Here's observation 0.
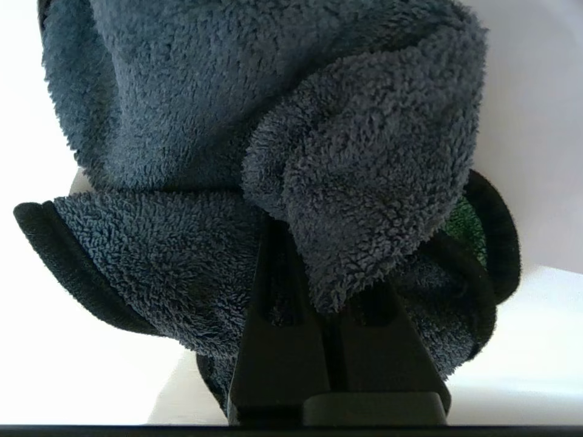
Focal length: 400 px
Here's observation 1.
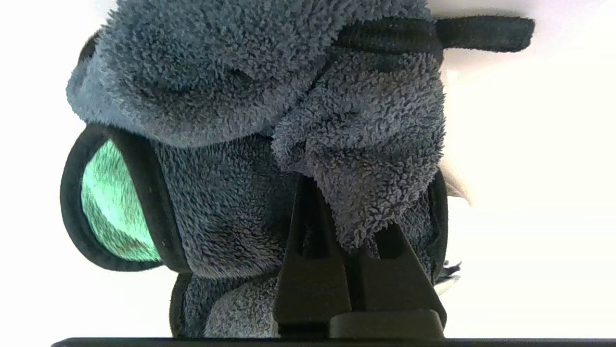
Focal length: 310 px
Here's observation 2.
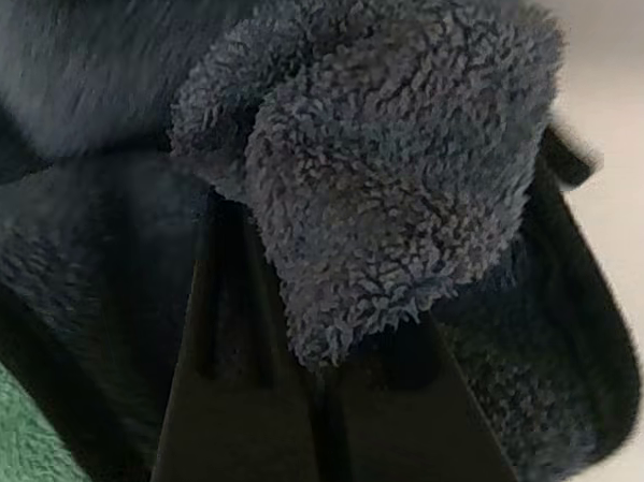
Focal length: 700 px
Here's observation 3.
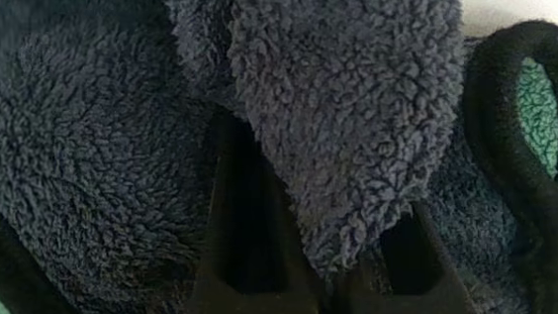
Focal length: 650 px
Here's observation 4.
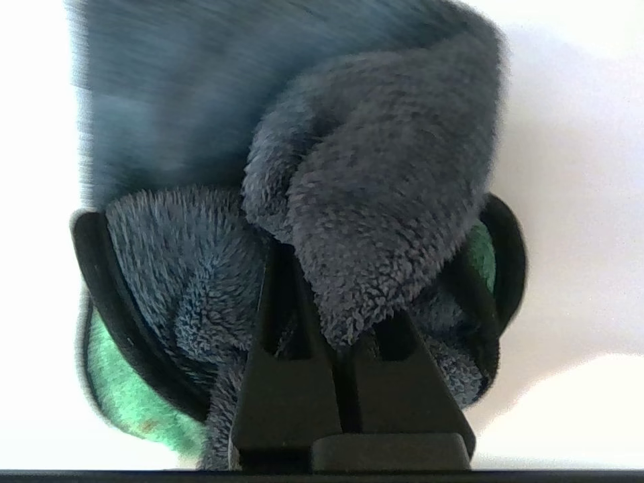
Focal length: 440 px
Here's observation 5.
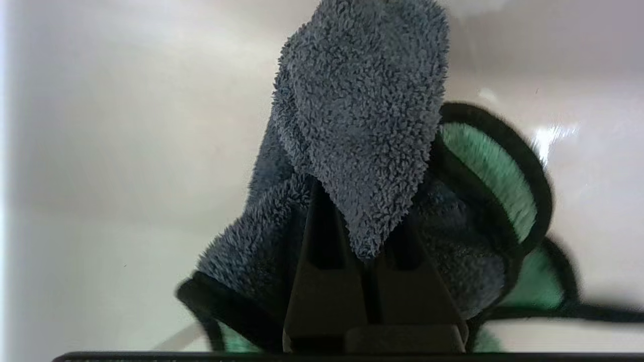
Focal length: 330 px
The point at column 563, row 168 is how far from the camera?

About 14.2 centimeters

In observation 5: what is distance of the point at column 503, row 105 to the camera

About 14.3 centimeters

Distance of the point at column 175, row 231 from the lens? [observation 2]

About 12.5 centimeters

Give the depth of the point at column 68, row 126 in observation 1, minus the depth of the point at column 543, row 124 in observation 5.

2.5 centimeters

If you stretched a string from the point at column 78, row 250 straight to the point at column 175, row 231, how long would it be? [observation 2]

About 1.8 centimeters

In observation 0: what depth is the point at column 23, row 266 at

About 16.0 centimeters

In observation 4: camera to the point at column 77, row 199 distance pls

About 14.9 centimeters

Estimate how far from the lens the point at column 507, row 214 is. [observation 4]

About 14.4 centimeters

